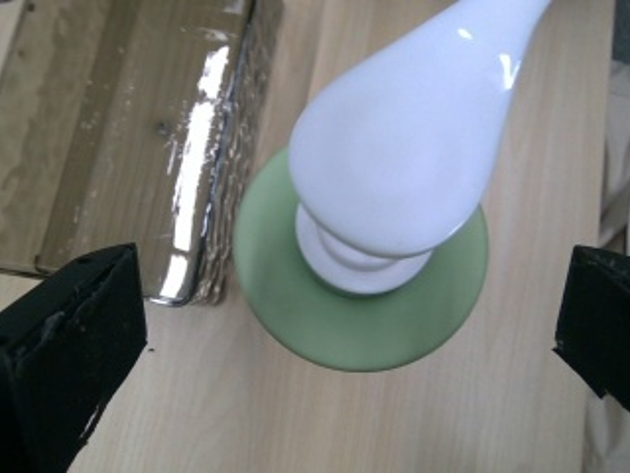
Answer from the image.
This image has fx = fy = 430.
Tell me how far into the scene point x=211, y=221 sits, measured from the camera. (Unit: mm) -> Around 252 mm.
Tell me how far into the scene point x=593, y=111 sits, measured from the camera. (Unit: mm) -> Around 323 mm.
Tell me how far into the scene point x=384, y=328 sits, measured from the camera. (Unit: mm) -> Around 128 mm.
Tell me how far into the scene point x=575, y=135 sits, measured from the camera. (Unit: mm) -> Around 321 mm.
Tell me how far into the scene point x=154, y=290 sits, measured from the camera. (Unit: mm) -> Around 314 mm.
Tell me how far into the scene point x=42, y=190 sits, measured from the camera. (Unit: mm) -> Around 319 mm.
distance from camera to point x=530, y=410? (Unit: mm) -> The camera is 288 mm from point x=530, y=410.
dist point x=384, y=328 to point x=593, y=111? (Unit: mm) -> Somewhere around 298 mm.
